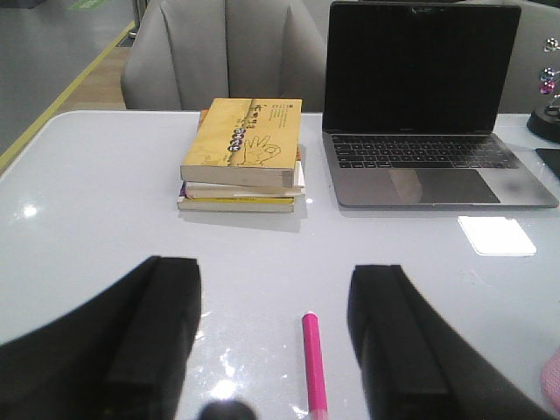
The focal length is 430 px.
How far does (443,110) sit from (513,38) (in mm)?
148

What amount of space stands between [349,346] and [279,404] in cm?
8.7

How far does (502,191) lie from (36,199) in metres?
0.64

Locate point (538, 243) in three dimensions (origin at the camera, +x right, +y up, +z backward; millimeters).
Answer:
(318, -66, -535)

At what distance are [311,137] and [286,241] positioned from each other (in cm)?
26.9

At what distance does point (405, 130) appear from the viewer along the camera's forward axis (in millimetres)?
749

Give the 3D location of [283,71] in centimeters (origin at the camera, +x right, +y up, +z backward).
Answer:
(0.8, 28.9, -104.3)

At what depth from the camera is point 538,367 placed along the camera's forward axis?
15.63 inches

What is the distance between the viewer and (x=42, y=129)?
0.73 m

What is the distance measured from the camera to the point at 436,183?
2.040ft

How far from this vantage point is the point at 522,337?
423mm

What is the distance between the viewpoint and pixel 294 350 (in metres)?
0.41

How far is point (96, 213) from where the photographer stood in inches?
22.08

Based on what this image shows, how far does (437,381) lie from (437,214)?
0.54m

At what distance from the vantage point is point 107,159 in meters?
0.66

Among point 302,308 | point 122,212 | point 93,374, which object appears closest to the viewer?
point 93,374

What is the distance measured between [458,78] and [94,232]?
0.60 meters

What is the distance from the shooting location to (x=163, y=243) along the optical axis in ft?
1.70

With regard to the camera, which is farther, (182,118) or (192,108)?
(192,108)

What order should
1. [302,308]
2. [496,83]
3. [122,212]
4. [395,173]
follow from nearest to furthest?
[302,308]
[122,212]
[395,173]
[496,83]

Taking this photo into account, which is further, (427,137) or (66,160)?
(427,137)

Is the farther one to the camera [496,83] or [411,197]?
[496,83]

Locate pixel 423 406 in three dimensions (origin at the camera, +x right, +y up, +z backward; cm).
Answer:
(2.3, -3.5, -7.0)
